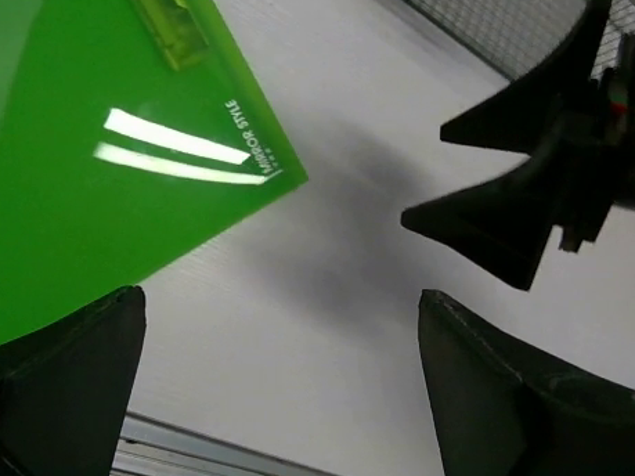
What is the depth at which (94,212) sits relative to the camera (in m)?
0.318

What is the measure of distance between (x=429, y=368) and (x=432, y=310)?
0.015 metres

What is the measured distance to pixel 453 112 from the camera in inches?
18.50

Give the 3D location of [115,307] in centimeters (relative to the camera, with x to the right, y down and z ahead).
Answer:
(-4.7, 1.6, 12.5)

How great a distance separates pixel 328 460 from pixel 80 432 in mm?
304

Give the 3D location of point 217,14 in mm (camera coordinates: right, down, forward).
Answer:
(-68, -152, 365)

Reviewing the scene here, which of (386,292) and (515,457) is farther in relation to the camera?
(386,292)

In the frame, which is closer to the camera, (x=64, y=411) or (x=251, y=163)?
(x=64, y=411)

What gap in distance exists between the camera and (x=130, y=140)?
0.332 m

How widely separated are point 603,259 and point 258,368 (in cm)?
38.7

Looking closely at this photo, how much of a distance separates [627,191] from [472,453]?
205 mm

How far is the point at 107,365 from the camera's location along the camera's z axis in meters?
0.120

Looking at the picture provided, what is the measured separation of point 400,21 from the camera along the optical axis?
450 mm

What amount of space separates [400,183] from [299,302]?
130 millimetres

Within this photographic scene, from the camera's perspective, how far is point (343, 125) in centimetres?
41.3

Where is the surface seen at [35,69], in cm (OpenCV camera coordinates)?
(-16.4, -9.8, 30.8)

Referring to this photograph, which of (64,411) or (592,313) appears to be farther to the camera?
(592,313)

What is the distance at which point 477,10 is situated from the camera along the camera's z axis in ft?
1.625

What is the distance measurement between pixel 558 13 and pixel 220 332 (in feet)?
1.527

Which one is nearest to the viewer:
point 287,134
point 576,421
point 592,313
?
point 576,421

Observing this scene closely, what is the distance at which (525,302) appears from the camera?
493 mm

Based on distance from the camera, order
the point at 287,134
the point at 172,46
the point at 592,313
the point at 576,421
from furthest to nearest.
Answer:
the point at 592,313, the point at 287,134, the point at 172,46, the point at 576,421

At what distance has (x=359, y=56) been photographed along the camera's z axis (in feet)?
1.397
